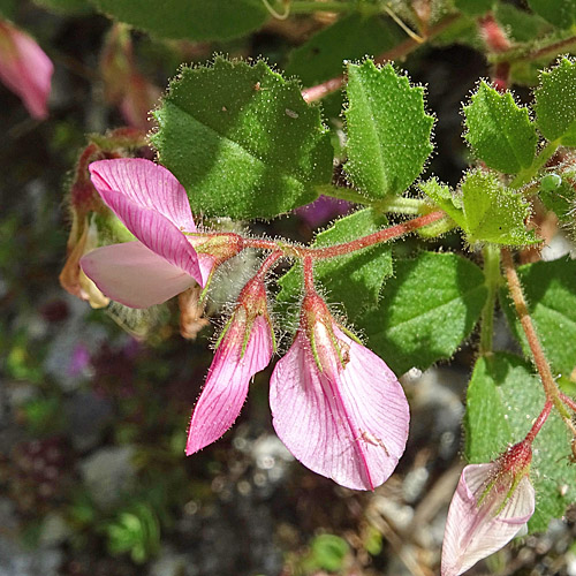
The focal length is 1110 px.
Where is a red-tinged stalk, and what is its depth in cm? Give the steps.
Pixel: (304, 252)
Endpoints: (196, 250), (445, 216)
Size in the image = sqrt((445 - 196)^2 + (250 - 216)^2) = 251 px
Real size: about 2.1 cm
Depth = focal length * real size / size in the image = 1110 * 2.1 / 251 = 9.3 cm
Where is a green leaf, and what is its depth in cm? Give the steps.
Pixel: (242, 141)
Endpoints: (164, 99), (327, 182)
Size in the image = sqrt((327 - 164)^2 + (182 - 99)^2) = 183 px
Real size: about 1.7 cm
Depth = focal length * real size / size in the image = 1110 * 1.7 / 183 = 10.3 cm
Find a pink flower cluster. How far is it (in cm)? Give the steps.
Pixel: (304, 383)
Endpoints: (90, 171), (392, 470)
Size in the image = sqrt((392 - 90)^2 + (470 - 171)^2) = 425 px
Real size: about 3.4 cm
Depth = focal length * real size / size in the image = 1110 * 3.4 / 425 = 8.9 cm
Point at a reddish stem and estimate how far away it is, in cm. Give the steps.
Pixel: (530, 331)
Endpoints: (502, 249), (561, 412)
Size in the image = sqrt((561 - 502)^2 + (412 - 249)^2) = 173 px
Real size: about 1.7 cm
Depth = focal length * real size / size in the image = 1110 * 1.7 / 173 = 10.9 cm
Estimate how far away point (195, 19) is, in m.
0.129
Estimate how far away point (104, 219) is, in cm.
11.6
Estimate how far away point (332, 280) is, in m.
0.102
